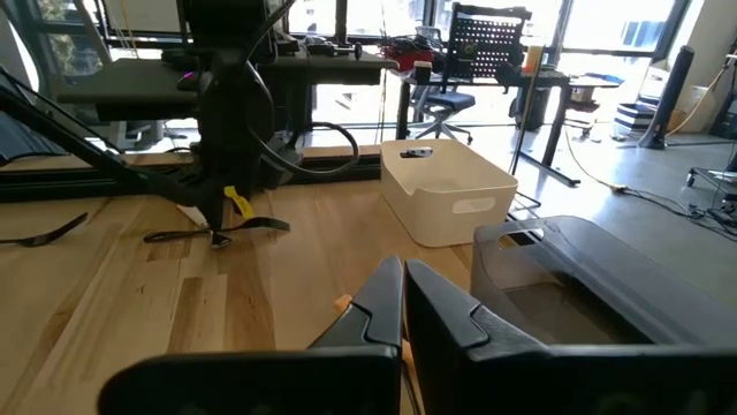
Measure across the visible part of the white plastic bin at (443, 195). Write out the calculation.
Physical size ~ 19.1 cm
Opposite edges: (382, 193), (514, 193)
Size in the image = 514 - 382 = 132 px
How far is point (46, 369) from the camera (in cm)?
28.5
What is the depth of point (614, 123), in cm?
430.1
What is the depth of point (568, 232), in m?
0.395
